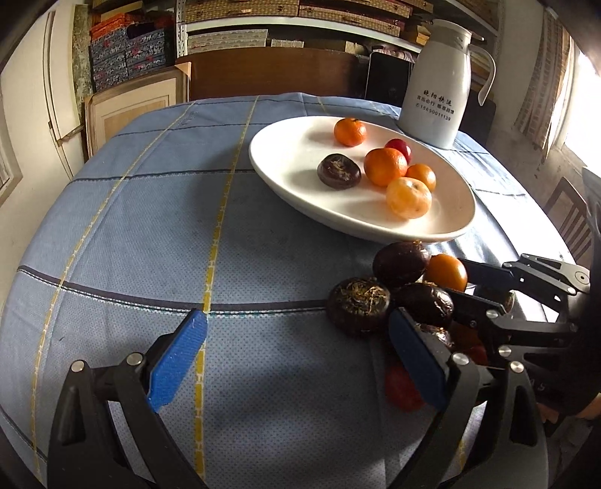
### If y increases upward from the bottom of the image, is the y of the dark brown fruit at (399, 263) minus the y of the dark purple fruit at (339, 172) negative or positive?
Negative.

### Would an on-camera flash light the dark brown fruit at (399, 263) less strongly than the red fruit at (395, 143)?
No.

